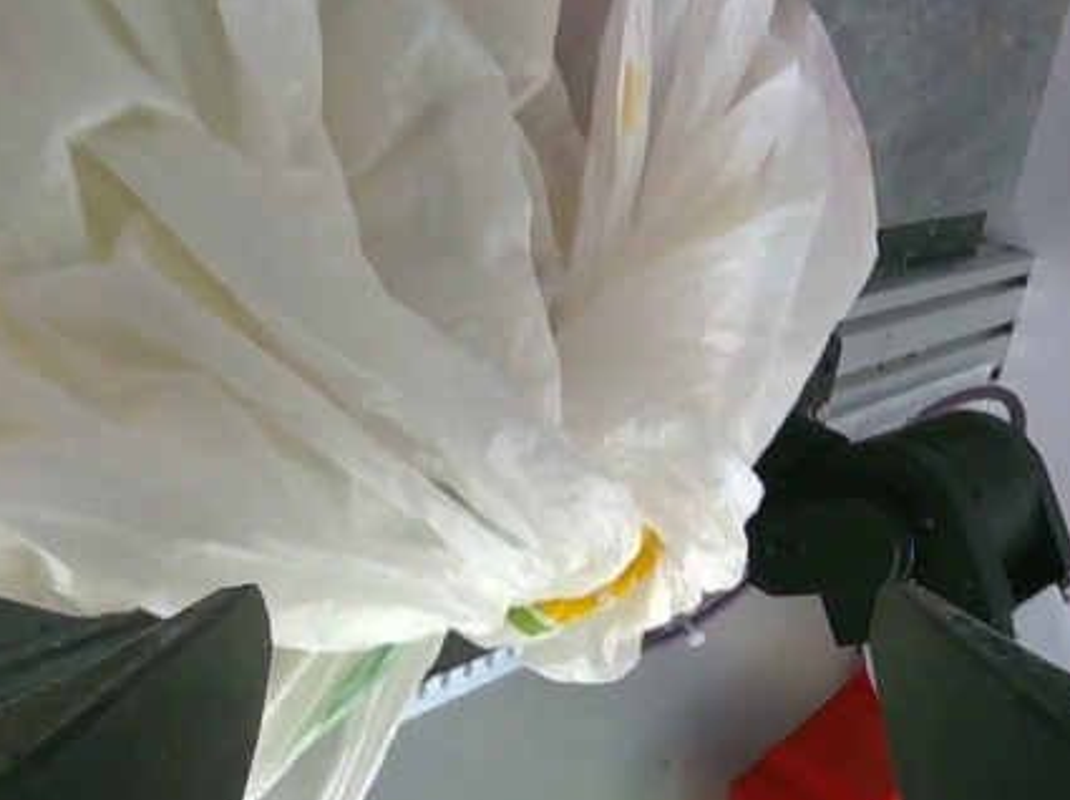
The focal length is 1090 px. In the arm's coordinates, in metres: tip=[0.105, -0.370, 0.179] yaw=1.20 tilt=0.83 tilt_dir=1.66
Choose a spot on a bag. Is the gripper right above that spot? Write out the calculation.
Bag: pixel (114, 250)
Where the gripper would land: (406, 514)
Gap right in the image ~ -0.024 m
Gap up in the image ~ 0.041 m
Image right, in the arm's axes = (cos(yaw), sin(yaw)) = (cos(1.20), sin(1.20)) = (0.362, 0.932)
Image up, in the arm's axes = (-sin(yaw), cos(yaw)) = (-0.932, 0.362)
Move = gap right * image right + gap up * image up = -0.024 * (0.362, 0.932) + 0.041 * (-0.932, 0.362) = (-0.047, -0.008) m
Goal = tip + move = (0.105, -0.370) + (-0.047, -0.008) = (0.058, -0.378) m
Distance to move = sqrt((-0.047)**2 + (-0.008)**2) = 0.048 m
Lined up (within 0.02 m)? 0.048 >= 0.02, so no
